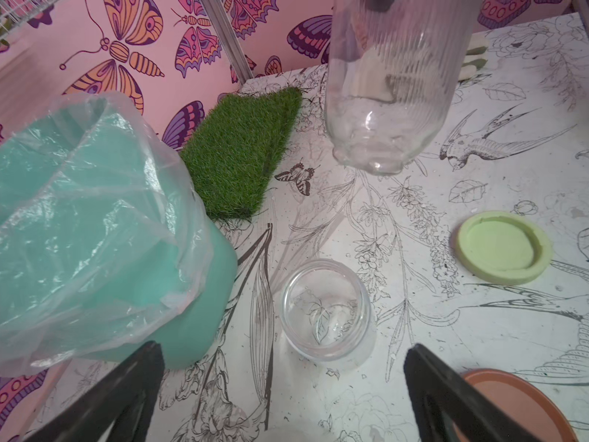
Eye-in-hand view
<question>Between the spot at pixel (453, 373) and the spot at pixel (81, 217), what's closest to the camera? Tell me briefly.</question>
<answer>It's the spot at pixel (453, 373).</answer>
<question>I'm trying to tell which is farther from the camera, the spot at pixel (579, 139) or the spot at pixel (114, 187). Tell me briefly.</question>
<answer>I think the spot at pixel (579, 139).</answer>
<question>What's the depth of the spot at pixel (211, 127) in this frame? Tell me briefly.</question>
<answer>It's 553 mm away.</answer>
<question>How far off is the spot at pixel (190, 57) from the spot at pixel (453, 373)? Tell me briefly.</question>
<answer>Estimated: 753 mm.</answer>
<question>What is the distance between the camera and the spot at pixel (190, 57)? Tell me briefly.</question>
<answer>It's 611 mm away.</answer>
<question>Estimate how far from the lens the spot at pixel (354, 341) is. Tell me briefly.</question>
<answer>Somewhere near 201 mm.</answer>
<question>What's the length of the vector from the spot at pixel (211, 127) to the spot at pixel (579, 139)? Tell me briefly.</question>
<answer>Looks like 601 mm.</answer>
<question>How much is the distance from the spot at pixel (354, 341) to the spot at pixel (114, 187)? Tell me briefly.</question>
<answer>That's roughly 213 mm.</answer>
